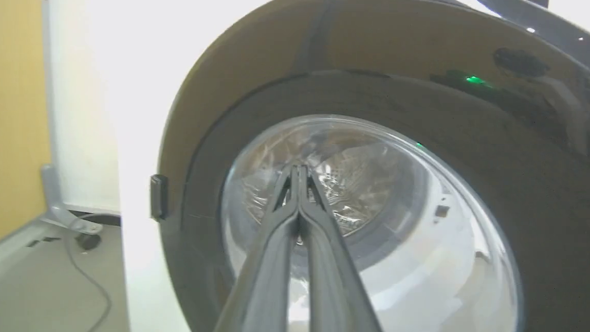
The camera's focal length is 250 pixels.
Input: When you look at this photo, can you tell me which of the two, the surface at [49, 239] or the surface at [100, 18], is positioned farther away from the camera that took it?
Output: The surface at [49, 239]
Input: In three-dimensional space, how far apart are the surface at [49, 244] and the surface at [155, 309]? Round it.
Output: 73 cm
Input: Estimate the distance that separates the surface at [141, 218] and the surface at [100, 18]. Round it.
Output: 75 cm
